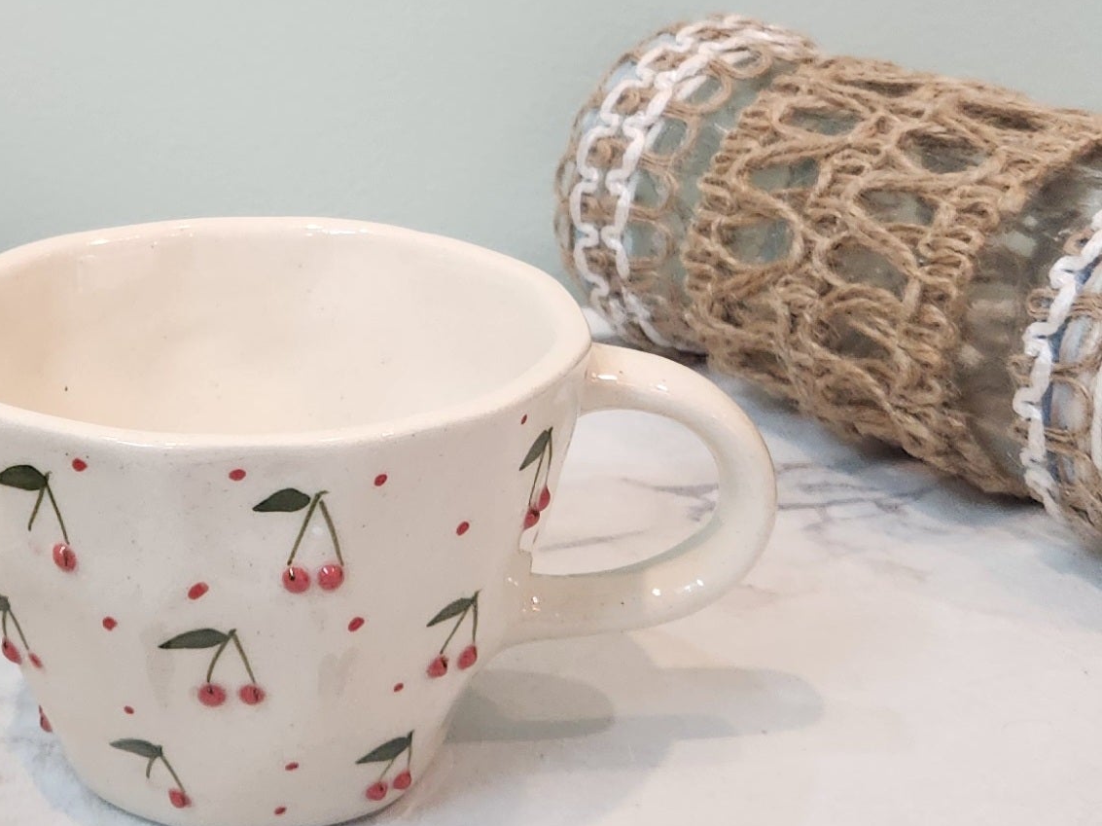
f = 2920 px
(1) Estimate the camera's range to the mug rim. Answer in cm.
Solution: 39.2cm.
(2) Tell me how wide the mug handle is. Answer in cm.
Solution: 3.5cm.
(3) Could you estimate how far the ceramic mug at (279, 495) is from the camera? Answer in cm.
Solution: 39.4cm.
